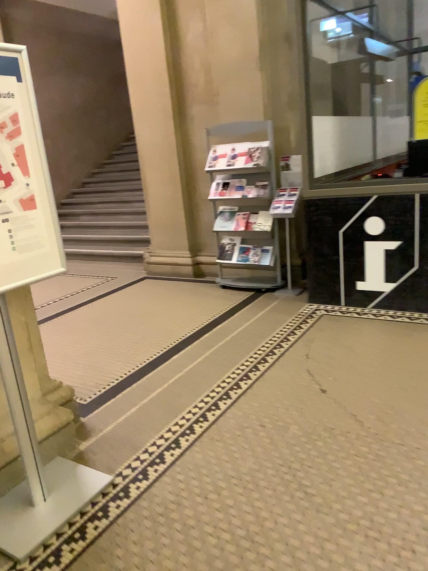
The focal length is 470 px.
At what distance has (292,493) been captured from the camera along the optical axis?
6.31 ft

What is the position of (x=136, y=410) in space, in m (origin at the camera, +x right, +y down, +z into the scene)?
(-0.44, 0.75, 2.68)

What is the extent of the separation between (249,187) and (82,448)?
9.64ft

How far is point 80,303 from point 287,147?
8.58 feet

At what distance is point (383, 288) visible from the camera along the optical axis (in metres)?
3.75

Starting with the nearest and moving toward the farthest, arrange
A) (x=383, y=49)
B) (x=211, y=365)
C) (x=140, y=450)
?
(x=140, y=450), (x=211, y=365), (x=383, y=49)

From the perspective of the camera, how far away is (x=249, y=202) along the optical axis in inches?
177

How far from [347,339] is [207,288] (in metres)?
1.92

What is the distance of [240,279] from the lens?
4.85m

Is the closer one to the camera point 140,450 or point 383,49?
point 140,450

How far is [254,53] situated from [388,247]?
225 cm

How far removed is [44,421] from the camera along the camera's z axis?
2191 millimetres

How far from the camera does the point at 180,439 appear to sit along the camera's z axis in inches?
93.1

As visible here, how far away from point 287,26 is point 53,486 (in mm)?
3859

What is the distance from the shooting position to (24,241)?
179 cm

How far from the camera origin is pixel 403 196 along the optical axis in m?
3.55

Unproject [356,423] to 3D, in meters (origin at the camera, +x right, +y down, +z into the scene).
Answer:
(0.71, 0.72, 2.34)

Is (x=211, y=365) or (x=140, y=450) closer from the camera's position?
(x=140, y=450)

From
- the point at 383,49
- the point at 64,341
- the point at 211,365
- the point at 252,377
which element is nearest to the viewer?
the point at 252,377

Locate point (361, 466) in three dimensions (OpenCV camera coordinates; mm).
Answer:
(638, 805, 2033)

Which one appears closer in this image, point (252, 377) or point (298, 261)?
point (252, 377)

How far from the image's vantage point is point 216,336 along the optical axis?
363 cm

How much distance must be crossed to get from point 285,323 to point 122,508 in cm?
214
